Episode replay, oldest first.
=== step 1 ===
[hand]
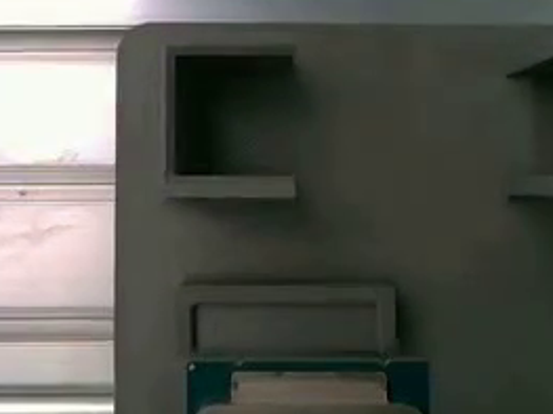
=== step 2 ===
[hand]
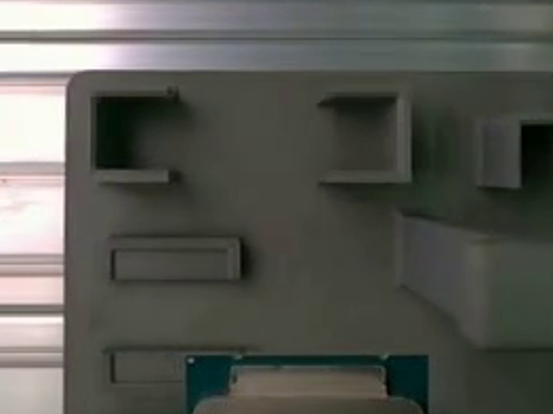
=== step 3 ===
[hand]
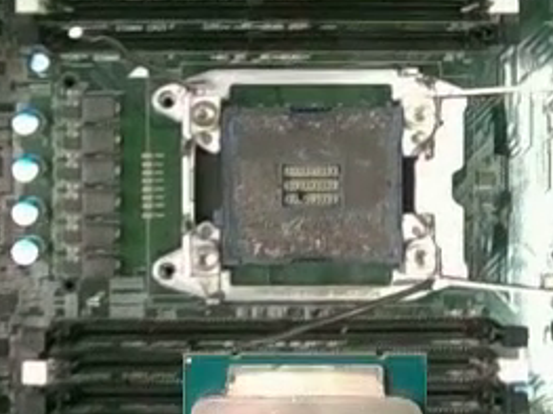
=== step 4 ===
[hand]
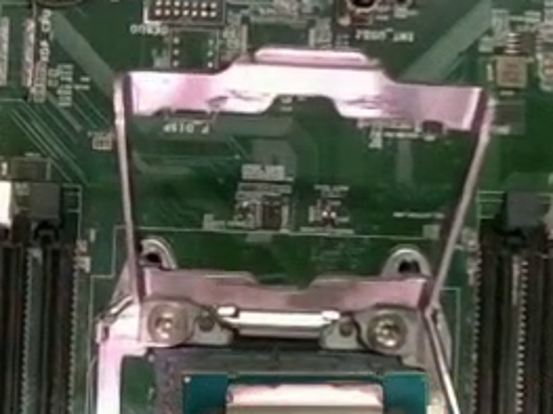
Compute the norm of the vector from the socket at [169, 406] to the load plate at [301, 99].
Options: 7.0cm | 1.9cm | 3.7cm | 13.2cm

7.0cm

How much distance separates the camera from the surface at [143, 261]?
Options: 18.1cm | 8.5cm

18.1cm

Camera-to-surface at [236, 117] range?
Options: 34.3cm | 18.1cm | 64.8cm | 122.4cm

18.1cm

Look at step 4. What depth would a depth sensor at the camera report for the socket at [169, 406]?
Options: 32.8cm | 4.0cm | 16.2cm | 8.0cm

16.2cm

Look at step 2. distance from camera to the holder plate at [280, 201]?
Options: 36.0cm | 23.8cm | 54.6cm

36.0cm

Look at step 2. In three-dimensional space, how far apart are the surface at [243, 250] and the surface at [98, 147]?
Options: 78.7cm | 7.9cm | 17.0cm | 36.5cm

7.9cm

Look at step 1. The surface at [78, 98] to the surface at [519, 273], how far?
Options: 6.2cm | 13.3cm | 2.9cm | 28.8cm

13.3cm

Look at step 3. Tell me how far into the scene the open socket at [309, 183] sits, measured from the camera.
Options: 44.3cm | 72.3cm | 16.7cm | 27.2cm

27.2cm

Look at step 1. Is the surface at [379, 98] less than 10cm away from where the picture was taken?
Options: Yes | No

No

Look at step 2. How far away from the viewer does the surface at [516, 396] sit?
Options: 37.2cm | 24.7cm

37.2cm

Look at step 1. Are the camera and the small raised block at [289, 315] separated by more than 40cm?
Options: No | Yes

No

